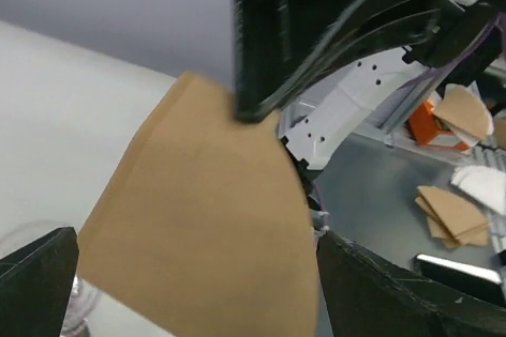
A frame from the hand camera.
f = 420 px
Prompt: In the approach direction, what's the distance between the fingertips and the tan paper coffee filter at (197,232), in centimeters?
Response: Roughly 2.0 centimeters ahead of the tips.

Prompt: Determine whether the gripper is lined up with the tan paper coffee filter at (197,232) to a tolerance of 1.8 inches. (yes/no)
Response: Yes.

